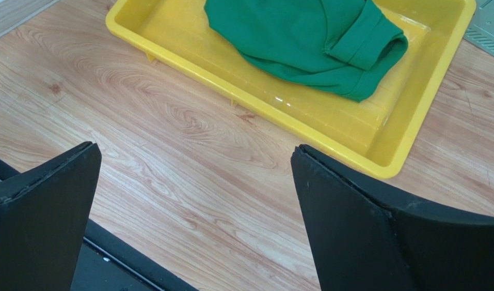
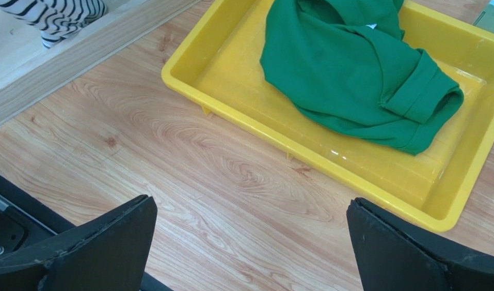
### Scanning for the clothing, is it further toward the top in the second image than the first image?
no

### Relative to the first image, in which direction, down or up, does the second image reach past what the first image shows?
up

